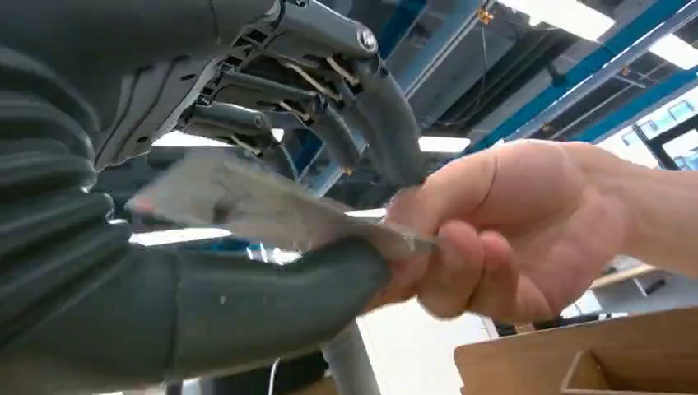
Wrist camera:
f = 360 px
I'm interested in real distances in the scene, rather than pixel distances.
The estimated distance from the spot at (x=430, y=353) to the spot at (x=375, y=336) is 7.3 centimetres.
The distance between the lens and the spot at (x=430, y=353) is 42.2 centimetres.
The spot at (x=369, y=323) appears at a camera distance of 41.0 centimetres.
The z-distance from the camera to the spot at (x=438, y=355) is 42.4 centimetres.
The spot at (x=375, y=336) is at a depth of 40.6 centimetres.
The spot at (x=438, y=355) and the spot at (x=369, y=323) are 9.5 centimetres apart.
